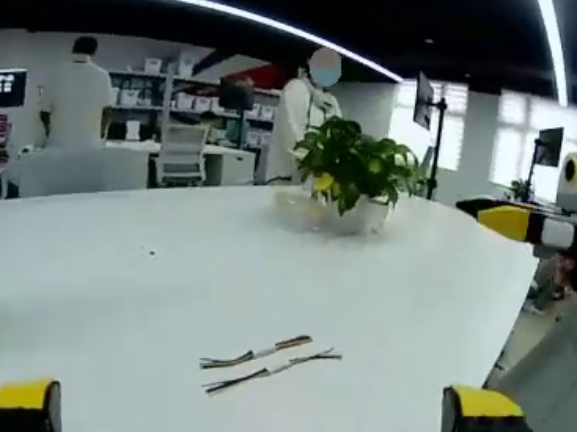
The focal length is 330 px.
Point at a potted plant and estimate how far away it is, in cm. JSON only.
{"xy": [359, 173], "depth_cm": 85.8}
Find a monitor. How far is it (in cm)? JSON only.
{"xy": [2, 87], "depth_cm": 218.3}
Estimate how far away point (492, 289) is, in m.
0.660
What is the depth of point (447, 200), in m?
5.463
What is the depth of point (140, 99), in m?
5.024
